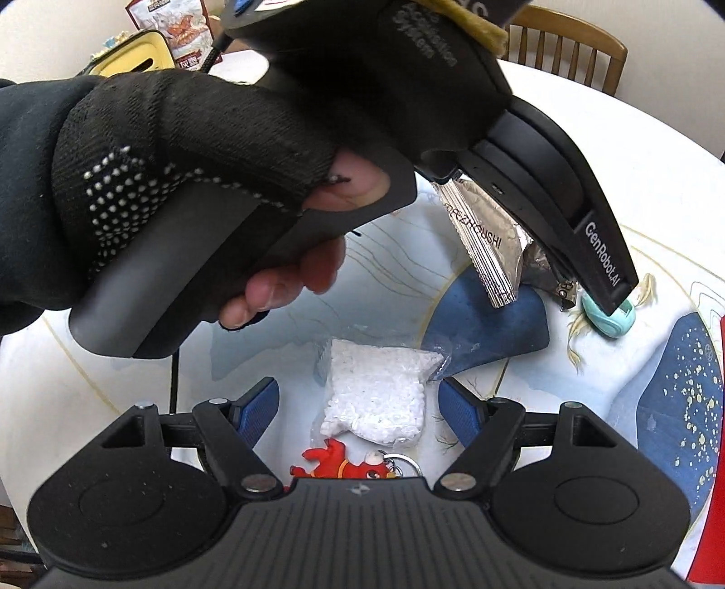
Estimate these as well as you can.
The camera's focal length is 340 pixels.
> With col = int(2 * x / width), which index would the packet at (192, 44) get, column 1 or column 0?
Column 0.
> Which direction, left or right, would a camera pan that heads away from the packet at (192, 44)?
Right.
